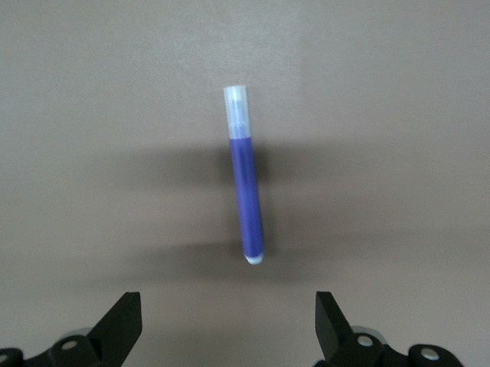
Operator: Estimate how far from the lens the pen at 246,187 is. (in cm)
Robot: About 22 centimetres.
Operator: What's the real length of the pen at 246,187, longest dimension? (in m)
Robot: Looks like 0.13 metres.
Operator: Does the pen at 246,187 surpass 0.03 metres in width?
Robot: no
